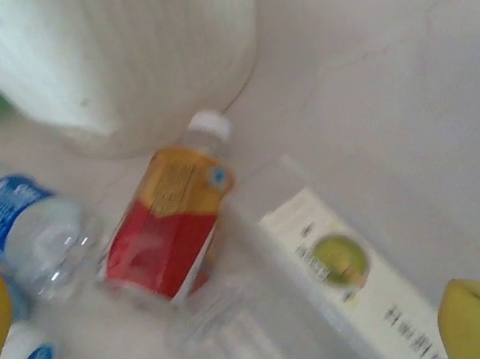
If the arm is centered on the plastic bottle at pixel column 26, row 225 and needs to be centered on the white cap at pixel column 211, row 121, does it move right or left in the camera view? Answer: right
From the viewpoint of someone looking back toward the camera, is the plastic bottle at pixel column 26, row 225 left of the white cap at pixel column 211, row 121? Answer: no
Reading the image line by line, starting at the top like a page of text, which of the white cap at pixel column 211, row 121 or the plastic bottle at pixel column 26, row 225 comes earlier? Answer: the white cap
